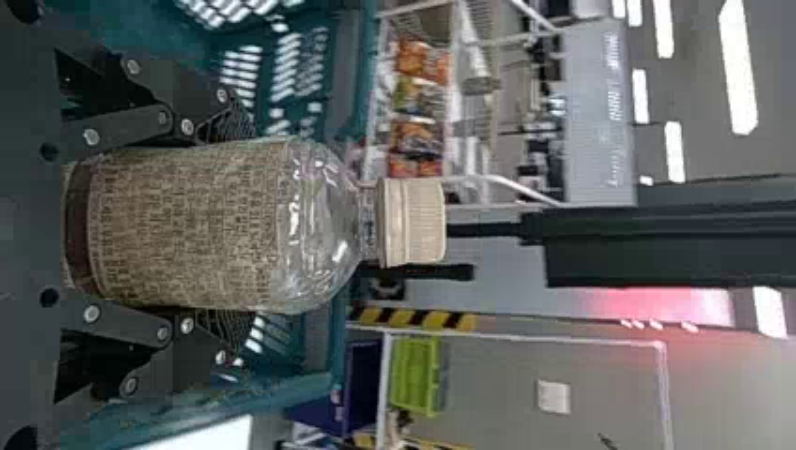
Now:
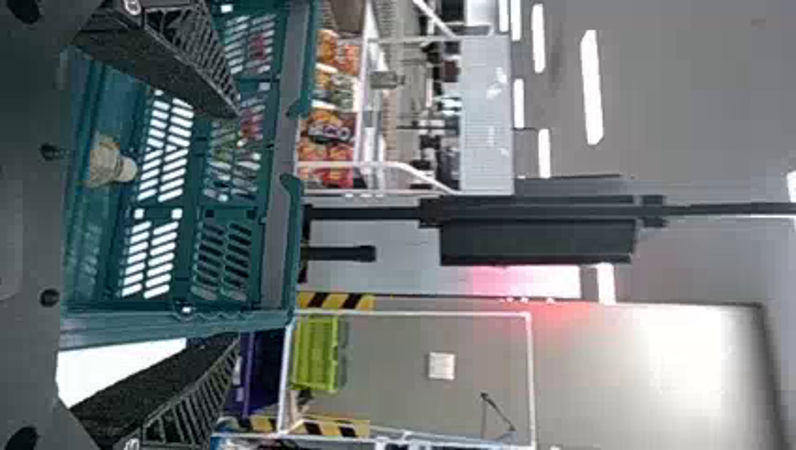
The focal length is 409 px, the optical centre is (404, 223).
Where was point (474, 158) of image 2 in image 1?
[583, 163]
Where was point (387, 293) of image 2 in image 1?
[492, 312]
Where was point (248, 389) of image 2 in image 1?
[348, 406]
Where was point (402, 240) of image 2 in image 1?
[506, 257]
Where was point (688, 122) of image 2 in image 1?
out of view
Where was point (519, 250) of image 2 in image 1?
[644, 271]
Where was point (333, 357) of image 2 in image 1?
[432, 379]
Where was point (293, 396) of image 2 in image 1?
[392, 417]
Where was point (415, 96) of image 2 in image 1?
[521, 99]
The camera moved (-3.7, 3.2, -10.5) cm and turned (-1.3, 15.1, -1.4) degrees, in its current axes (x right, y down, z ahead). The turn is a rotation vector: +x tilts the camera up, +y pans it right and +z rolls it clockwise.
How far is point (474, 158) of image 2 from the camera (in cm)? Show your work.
Match in image 1: (583, 163)
Lens distortion: small
With the camera's turn undone = (583, 163) rotated by (1.3, -15.1, 1.4) degrees = (467, 161)
Parallax in x = 467 − 474 = -7 px, too small to triangulate
Depth ≈ 154.3 cm
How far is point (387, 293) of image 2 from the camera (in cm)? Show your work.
Match in image 1: (492, 312)
Lens distortion: small
With the camera's turn undone = (492, 312) rotated by (1.3, -15.1, 1.4) degrees = (381, 301)
Parallax in y = 301 − 293 = 8 px, too small to triangulate
Depth ≈ 223.5 cm
